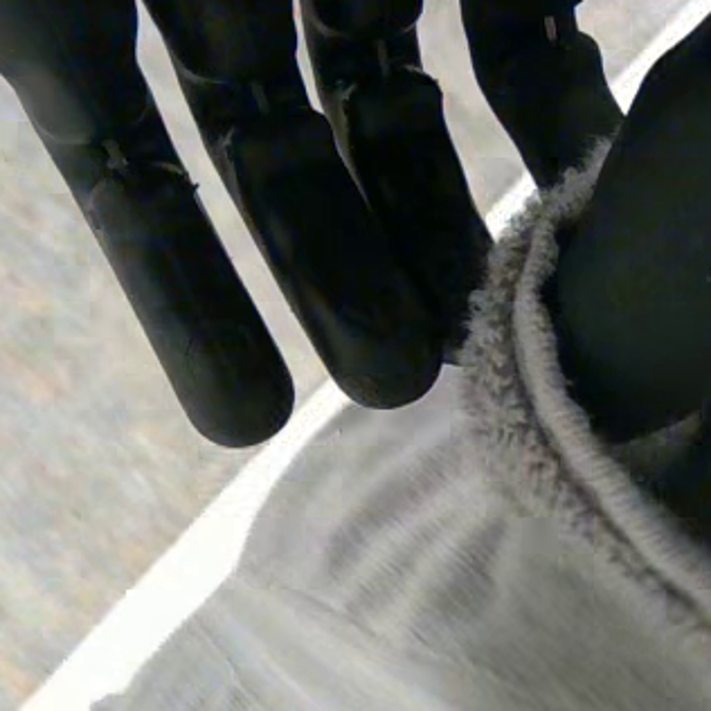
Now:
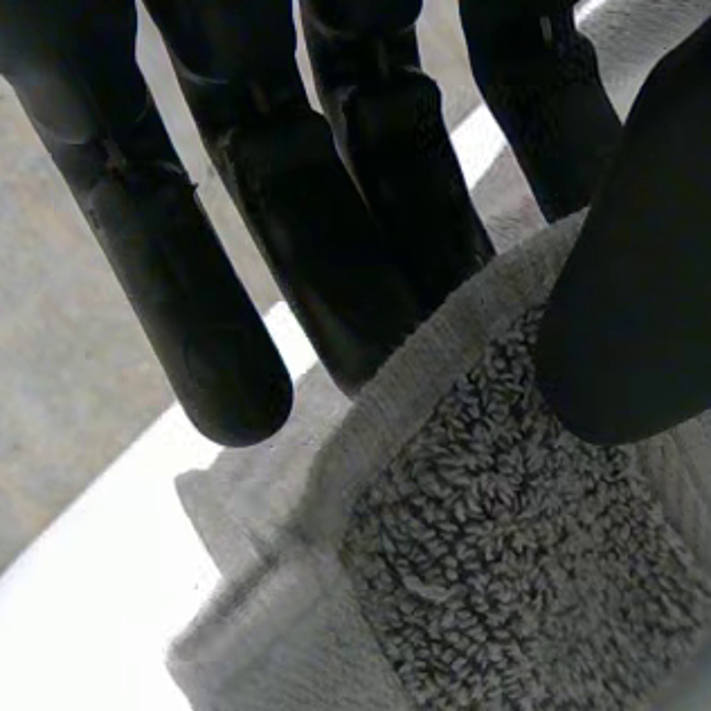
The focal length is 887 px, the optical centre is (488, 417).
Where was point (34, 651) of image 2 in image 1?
out of view
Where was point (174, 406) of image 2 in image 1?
[162, 561]
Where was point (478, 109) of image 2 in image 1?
hidden
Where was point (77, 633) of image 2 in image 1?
out of view
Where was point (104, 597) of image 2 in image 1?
out of view
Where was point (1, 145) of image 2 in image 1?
out of view
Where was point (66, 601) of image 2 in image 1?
out of view
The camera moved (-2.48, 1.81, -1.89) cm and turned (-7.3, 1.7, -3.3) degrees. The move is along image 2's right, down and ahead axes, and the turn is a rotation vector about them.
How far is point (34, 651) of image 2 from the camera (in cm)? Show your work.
In image 1: out of view, so can't triangulate
Depth ≈ 48.1 cm
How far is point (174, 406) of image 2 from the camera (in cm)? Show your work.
In image 1: (162, 561)
Lens distortion: small
With the camera's turn undone = (162, 561) rotated by (7.3, -1.7, 3.3) degrees = (131, 428)
Shift in x = 131 - 174 = -43 px
Pixels from centre = 131 - 488 = -357 px
Depth = (focal length × move right - pixels from centre × move ahead) / shift = (887 × (-2.48) - (-357) × (-1.89)) / (-43) = (-2199.76 - 674.73) / (-43) = -2874.49 / (-43) = 66.8 cm
